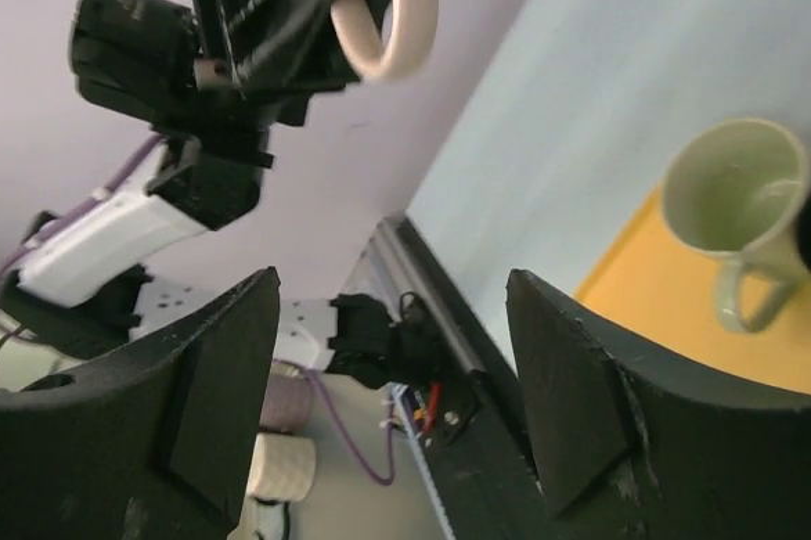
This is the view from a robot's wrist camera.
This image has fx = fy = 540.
### Is the pale green mug within a 0.5 meters straight-line reach from the fingertips of the gripper?
yes

### Straight-line check: does the yellow plastic tray at (x=648, y=285) lie more than 0.5 meters from the fingertips?
no

